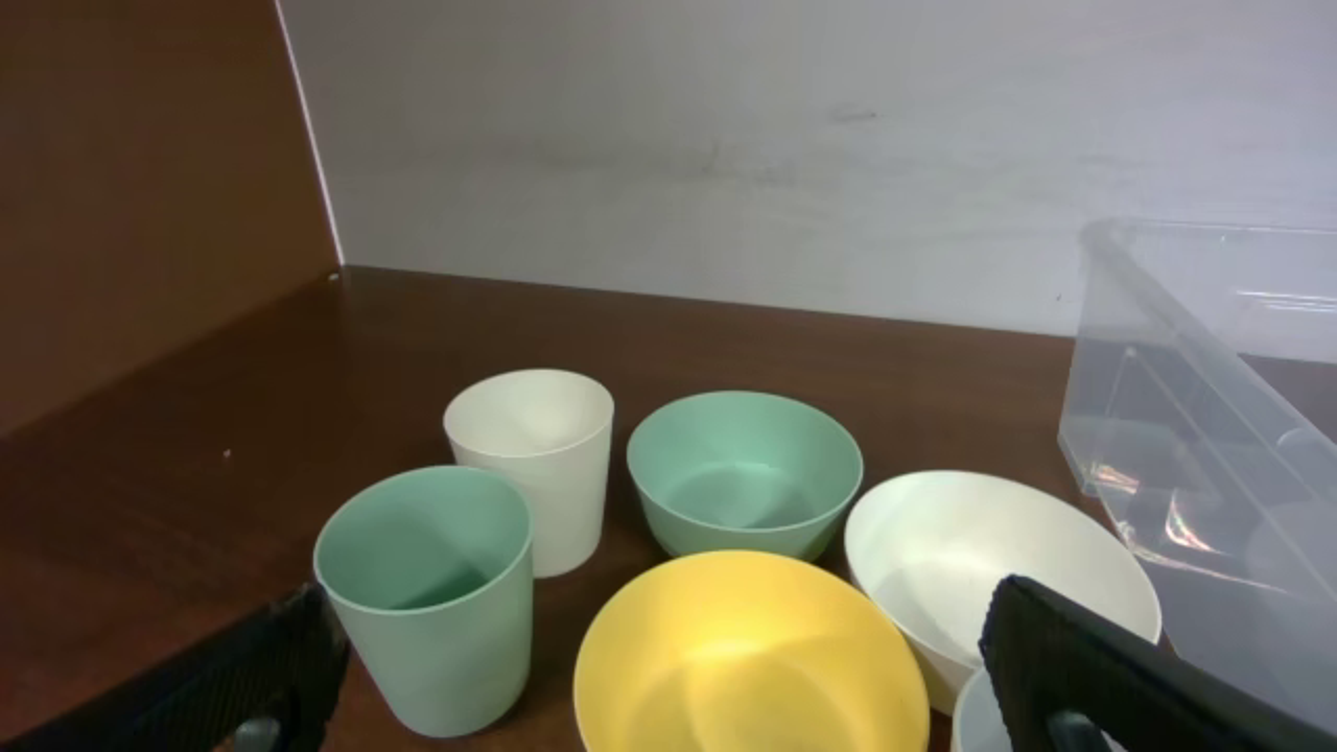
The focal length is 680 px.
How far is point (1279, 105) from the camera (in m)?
0.467
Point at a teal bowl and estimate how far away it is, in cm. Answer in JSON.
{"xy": [744, 460], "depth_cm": 40.9}
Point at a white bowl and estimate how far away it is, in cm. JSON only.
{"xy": [949, 529], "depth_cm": 34.1}
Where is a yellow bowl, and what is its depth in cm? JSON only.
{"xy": [744, 656], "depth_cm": 28.7}
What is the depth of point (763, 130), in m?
0.565
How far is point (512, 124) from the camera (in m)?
0.618
